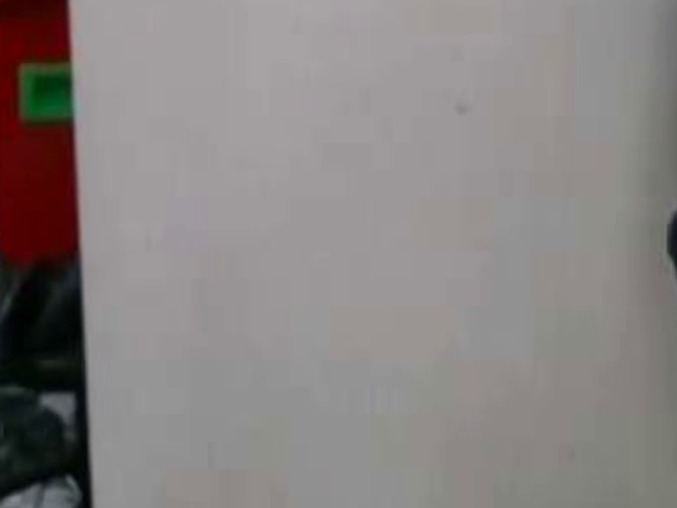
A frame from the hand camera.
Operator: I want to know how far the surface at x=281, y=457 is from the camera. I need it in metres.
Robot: 0.589 m.
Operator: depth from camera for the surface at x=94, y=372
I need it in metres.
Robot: 0.610 m.
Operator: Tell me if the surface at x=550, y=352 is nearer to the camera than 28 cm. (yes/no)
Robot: No.
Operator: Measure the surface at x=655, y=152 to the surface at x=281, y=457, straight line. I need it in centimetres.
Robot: 28.4 cm.
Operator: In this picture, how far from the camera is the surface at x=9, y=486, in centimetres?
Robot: 58.8 cm.
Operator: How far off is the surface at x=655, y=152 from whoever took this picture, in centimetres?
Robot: 51.7 cm.
